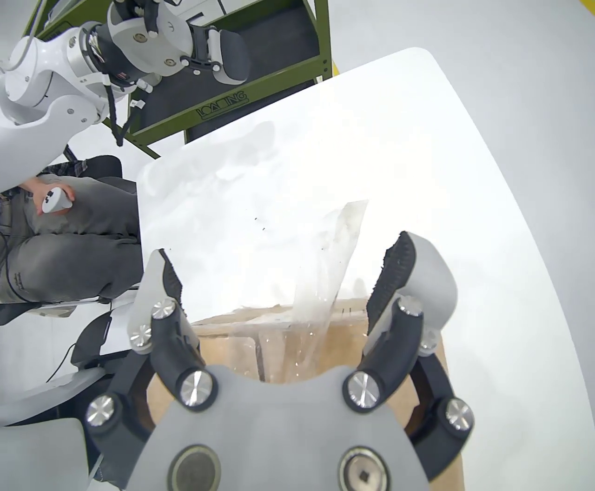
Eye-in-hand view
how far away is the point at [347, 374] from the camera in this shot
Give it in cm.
6.1 cm
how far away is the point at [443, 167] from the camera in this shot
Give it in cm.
30.0 cm
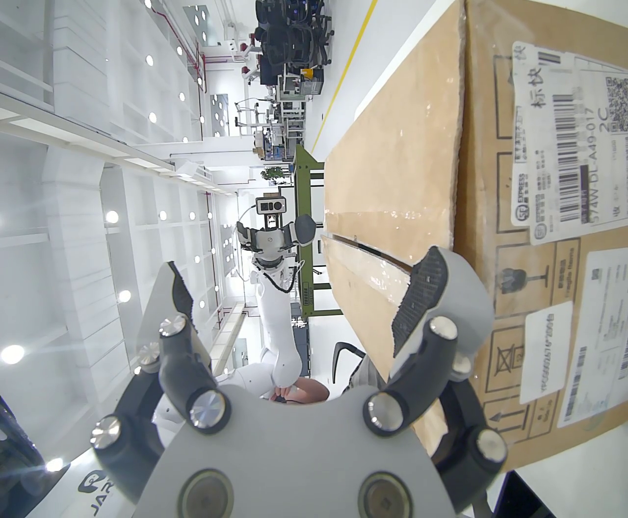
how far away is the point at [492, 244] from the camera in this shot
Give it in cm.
8.9 cm
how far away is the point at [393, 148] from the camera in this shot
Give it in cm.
12.9 cm
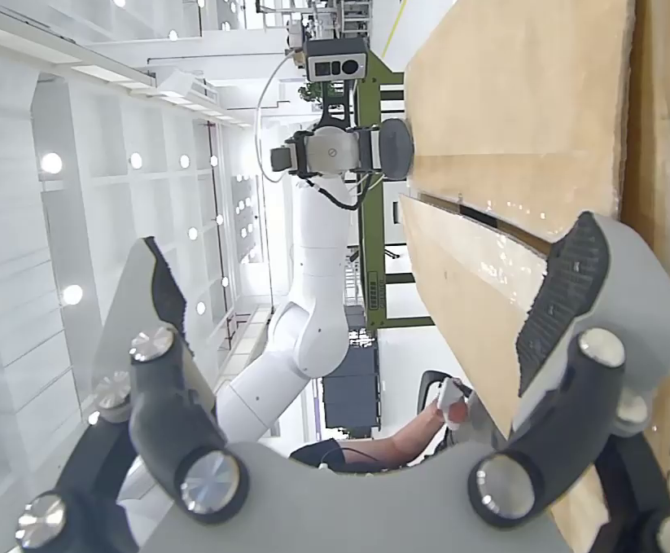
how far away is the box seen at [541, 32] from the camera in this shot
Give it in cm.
10.1 cm
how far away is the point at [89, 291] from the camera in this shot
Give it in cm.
493.4 cm
